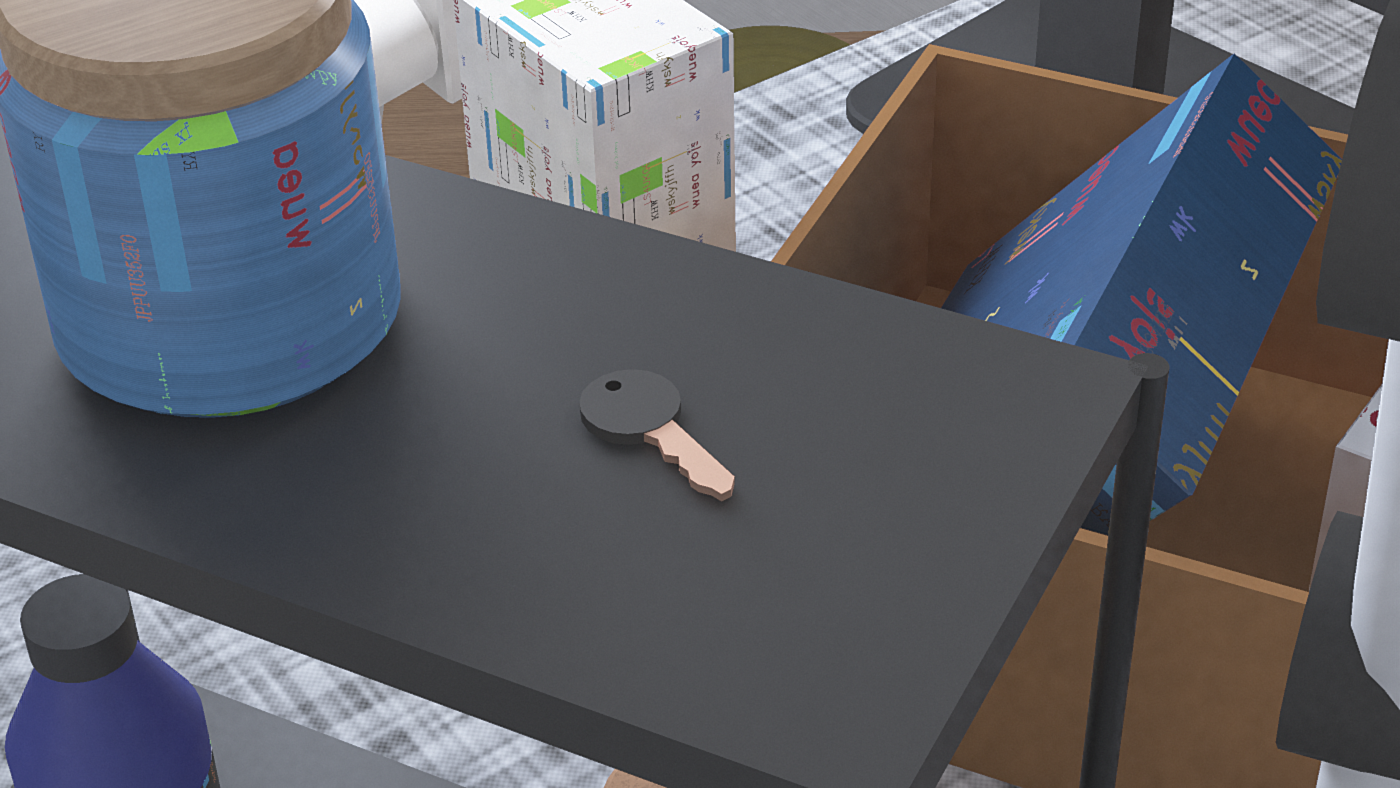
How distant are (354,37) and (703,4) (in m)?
2.478

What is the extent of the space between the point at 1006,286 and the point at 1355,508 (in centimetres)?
15.3

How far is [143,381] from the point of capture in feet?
1.885

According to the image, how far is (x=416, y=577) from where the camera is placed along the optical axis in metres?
0.543

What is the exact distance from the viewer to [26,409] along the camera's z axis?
1.938 ft

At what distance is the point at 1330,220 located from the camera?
1.463 ft

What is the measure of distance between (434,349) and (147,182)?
3.74 inches

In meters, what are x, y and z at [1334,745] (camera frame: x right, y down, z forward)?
(0.164, 0.091, 0.636)

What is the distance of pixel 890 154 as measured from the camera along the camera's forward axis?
3.187ft

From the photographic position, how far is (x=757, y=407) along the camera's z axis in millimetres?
586

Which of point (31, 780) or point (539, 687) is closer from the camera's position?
point (539, 687)

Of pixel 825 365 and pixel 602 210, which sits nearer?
pixel 825 365

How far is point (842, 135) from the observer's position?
3.831 feet

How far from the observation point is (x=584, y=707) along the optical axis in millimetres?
511

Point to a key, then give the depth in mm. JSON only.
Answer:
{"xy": [651, 421], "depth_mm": 577}

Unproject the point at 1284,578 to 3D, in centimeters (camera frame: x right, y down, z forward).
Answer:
(21.9, 6.9, 92.4)

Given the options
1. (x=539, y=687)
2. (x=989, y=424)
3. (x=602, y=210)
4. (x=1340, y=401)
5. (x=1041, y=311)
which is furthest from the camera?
(x=1340, y=401)

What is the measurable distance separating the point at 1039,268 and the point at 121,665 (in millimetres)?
380
